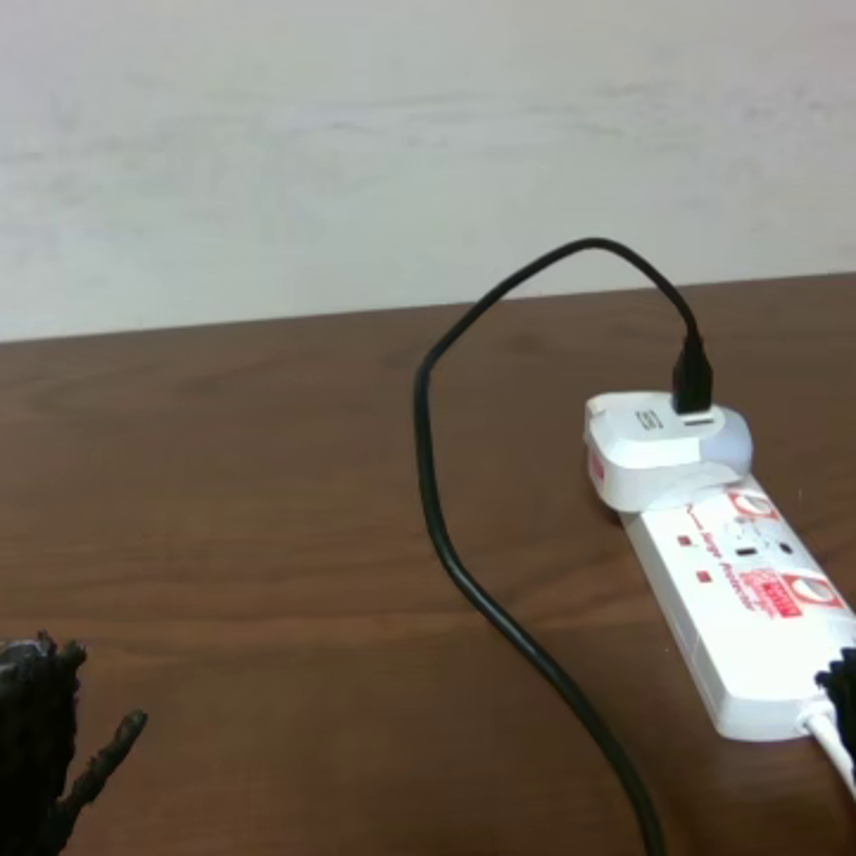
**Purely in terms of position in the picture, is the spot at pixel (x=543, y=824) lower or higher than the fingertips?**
Lower

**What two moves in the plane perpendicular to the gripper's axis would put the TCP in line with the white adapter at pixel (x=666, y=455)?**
Right 9.8cm and down 8.2cm

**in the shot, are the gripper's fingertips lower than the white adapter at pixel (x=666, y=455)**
Yes

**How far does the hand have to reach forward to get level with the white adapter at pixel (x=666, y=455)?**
Around 23.3cm

